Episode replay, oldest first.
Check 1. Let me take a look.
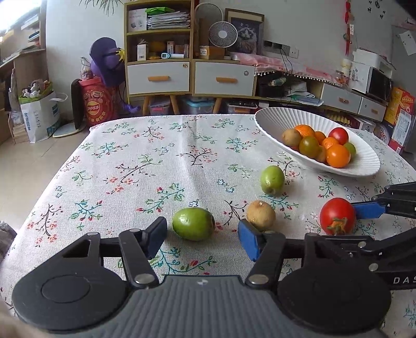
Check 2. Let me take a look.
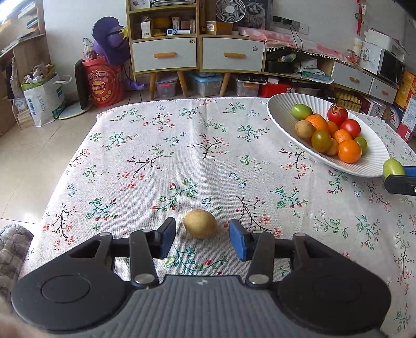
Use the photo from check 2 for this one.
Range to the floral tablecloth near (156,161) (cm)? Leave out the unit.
23.0

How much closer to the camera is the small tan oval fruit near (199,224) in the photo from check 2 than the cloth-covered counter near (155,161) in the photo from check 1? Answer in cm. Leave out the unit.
9.2

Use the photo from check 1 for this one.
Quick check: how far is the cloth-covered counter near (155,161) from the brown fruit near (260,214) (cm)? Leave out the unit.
14.9

